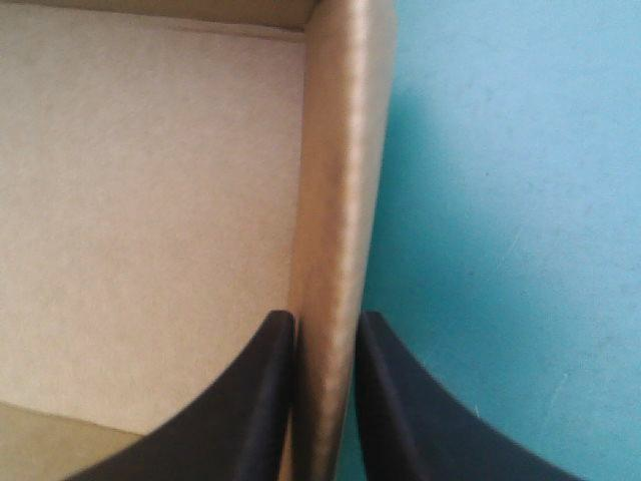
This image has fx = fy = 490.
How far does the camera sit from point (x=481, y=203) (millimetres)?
189 mm
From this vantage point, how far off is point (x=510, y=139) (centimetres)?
18.5 cm
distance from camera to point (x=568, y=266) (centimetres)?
18.1 cm
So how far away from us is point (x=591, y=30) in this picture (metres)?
0.177 m
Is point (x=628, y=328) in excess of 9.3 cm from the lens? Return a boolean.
true
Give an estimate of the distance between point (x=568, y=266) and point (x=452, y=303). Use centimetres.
4.3 cm
